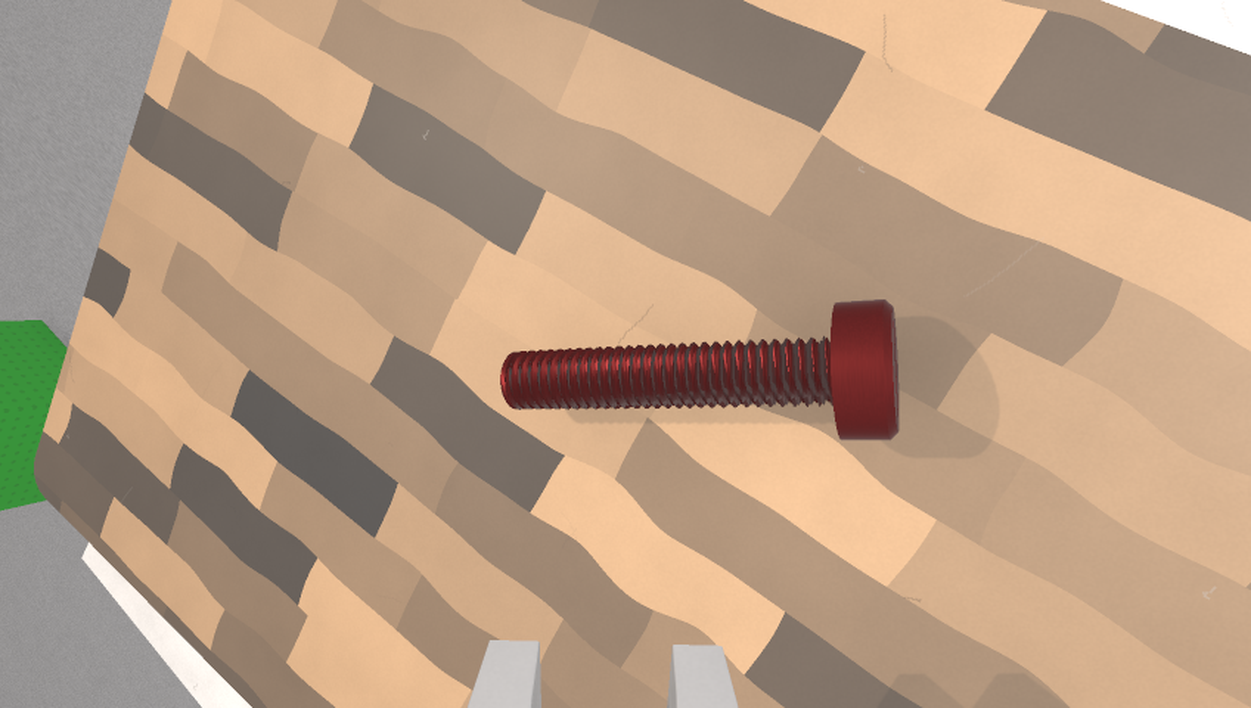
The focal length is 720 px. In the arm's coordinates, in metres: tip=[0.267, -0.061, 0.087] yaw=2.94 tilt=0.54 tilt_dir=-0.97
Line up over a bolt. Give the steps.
Bolt: at (730, 373)
Where the gripper would land: (720, 541)
Error right in the picture: about 0.006 m
Error up in the picture: about 0.047 m
Picture right, in the arm's axes = (cos(yaw), sin(yaw)) = (cos(2.94), sin(2.94)) = (-0.980, 0.200)
Picture up, in the arm's axes = (-sin(yaw), cos(yaw)) = (-0.200, -0.980)
Move = error right * picture right + error up * picture up = 0.006 * (-0.980, 0.200) + 0.047 * (-0.200, -0.980) = (-0.015, -0.045) m
New position = tip + move = (0.267, -0.061) + (-0.015, -0.045) = (0.252, -0.106) m
Distance to move = sqrt((-0.015)^2 + (-0.045)^2) = 0.047 m
Lined up before moving (within 0.02 m)? 0.047 >= 0.02, so no
